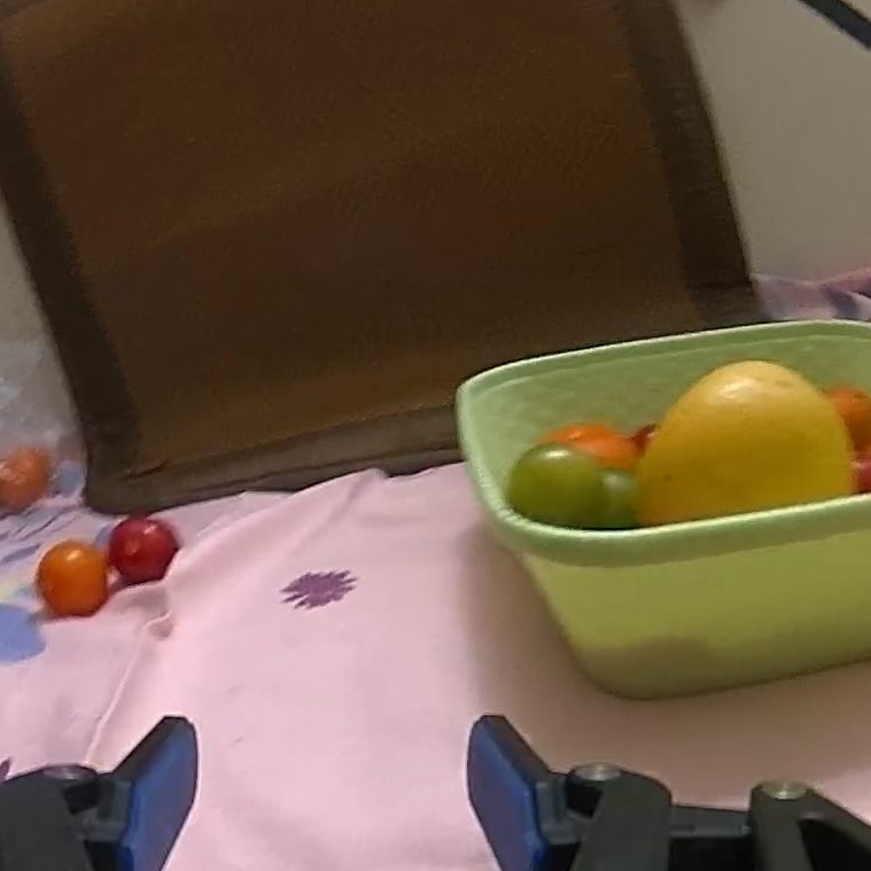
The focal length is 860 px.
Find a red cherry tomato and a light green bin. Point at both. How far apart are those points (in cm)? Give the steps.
Red cherry tomato: at (70, 576), depth ≈ 31.8 cm
Light green bin: at (689, 607), depth ≈ 17.9 cm
Offset across the image ≈ 17.9 cm
Depth offset = 31.8 - 17.9 = 13.9 cm
Total distance = sqrt(offset across the image^2 + depth offset^2) = sqrt(17.9^2 + 13.9^2) = 22.7 cm
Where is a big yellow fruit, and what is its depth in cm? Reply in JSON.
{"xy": [752, 436], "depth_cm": 19.2}
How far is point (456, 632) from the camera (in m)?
0.255
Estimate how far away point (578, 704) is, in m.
0.210
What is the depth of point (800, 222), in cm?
40.9
